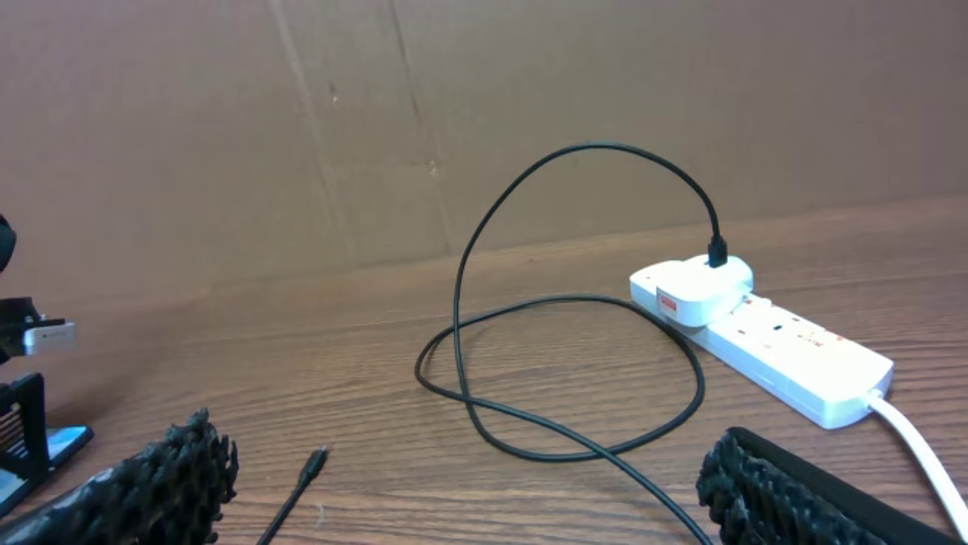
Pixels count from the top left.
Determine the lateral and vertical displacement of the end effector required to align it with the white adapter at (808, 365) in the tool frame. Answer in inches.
right: 8.3, then down: 4.6
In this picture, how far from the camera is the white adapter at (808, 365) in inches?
12.4
